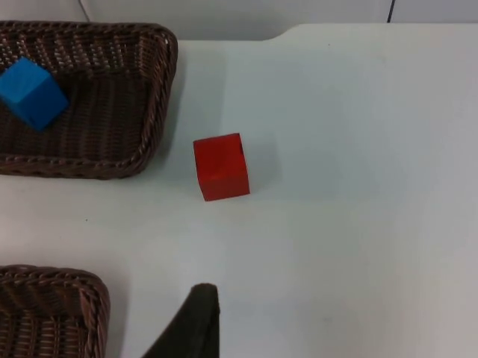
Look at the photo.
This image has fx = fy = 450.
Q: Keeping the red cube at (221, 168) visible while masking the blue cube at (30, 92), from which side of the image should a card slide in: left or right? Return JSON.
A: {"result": "left"}
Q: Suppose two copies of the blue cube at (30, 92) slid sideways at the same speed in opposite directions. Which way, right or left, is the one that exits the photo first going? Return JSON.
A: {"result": "left"}
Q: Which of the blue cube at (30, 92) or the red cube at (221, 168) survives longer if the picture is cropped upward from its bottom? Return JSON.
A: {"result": "the blue cube"}
